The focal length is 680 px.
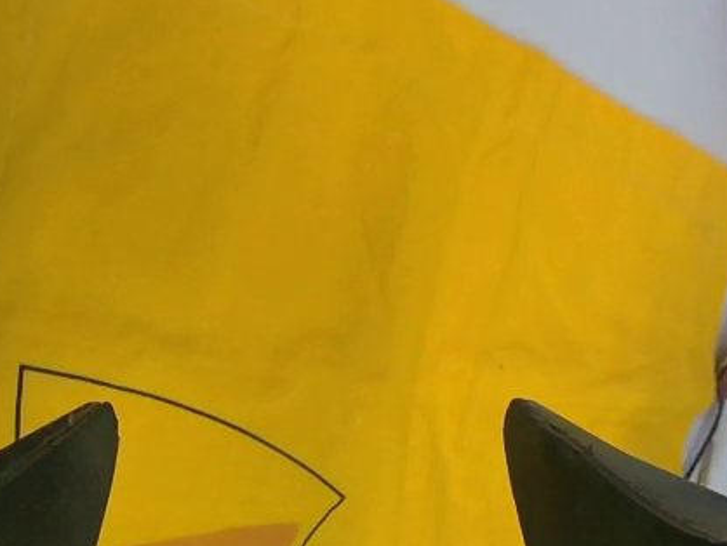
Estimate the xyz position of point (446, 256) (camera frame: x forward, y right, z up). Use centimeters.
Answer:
(35.7, 4.2, 0.8)

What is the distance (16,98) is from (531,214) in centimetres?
26.8

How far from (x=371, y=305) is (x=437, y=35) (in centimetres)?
13.1

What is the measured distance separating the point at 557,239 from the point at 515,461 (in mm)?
284

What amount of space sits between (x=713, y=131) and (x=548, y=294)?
0.18m

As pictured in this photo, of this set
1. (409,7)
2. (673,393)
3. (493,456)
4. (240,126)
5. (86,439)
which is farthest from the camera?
(673,393)

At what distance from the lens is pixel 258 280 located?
0.964 ft

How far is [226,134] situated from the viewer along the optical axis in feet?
0.91

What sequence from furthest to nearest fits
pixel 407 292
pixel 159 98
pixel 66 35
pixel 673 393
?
pixel 673 393, pixel 407 292, pixel 159 98, pixel 66 35

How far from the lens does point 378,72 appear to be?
31.7 cm

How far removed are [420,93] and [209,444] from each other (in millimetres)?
190

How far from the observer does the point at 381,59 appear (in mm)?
317

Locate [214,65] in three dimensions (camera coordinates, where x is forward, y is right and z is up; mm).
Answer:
(270, -59, 81)

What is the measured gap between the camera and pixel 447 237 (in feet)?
1.17

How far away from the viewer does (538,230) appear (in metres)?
0.40

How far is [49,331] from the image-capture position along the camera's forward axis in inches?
9.58

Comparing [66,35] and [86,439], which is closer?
[86,439]

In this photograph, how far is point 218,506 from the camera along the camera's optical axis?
297mm

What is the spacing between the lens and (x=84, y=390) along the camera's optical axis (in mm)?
253

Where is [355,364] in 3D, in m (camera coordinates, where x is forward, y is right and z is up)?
(0.331, -0.004, -0.045)

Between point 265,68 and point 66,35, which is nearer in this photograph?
point 66,35

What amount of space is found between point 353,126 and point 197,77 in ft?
0.25
